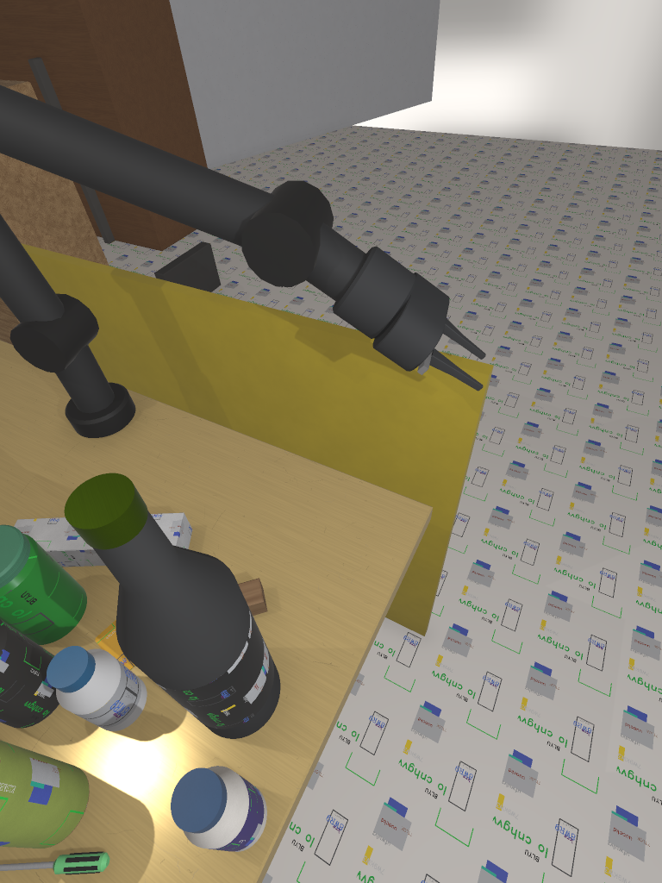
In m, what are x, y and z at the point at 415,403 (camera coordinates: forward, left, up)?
(0.624, -0.114, 0.052)

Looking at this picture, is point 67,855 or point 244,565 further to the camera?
point 244,565

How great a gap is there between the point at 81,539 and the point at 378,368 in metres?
0.41

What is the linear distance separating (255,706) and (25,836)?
169 millimetres

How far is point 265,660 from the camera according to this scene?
14.31 inches

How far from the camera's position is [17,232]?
5.273 feet

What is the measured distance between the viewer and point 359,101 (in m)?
4.15

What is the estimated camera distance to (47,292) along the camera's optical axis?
53.7 cm

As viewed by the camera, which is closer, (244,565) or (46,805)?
(46,805)

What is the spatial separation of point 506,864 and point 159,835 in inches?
32.82

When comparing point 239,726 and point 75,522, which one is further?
point 239,726

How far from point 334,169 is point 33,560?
374.1cm

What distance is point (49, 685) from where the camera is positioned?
40.6 cm

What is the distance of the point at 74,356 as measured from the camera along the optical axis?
0.58 meters

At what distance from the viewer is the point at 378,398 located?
65.3 centimetres

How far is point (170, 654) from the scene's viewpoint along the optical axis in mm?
258

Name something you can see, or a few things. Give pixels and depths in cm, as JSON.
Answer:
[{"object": "bottle", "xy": [96, 687], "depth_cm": 35.9}]

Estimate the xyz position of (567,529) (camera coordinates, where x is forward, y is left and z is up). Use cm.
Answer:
(132.4, -67.5, -25.2)
